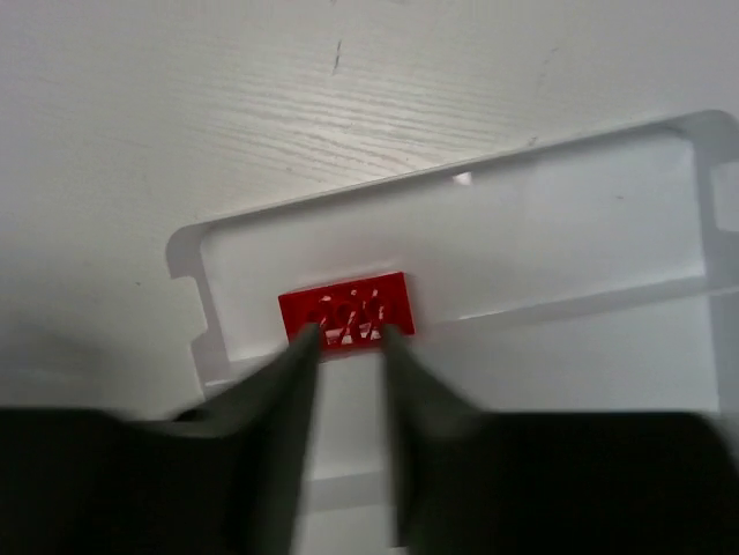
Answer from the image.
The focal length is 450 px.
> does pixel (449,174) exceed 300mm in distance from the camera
No.
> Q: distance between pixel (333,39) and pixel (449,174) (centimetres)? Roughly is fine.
9cm.
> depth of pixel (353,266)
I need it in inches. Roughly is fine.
9in.
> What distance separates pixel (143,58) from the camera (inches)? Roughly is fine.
9in.
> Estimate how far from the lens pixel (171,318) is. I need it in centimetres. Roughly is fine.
25cm.
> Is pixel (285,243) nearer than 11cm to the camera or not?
No.
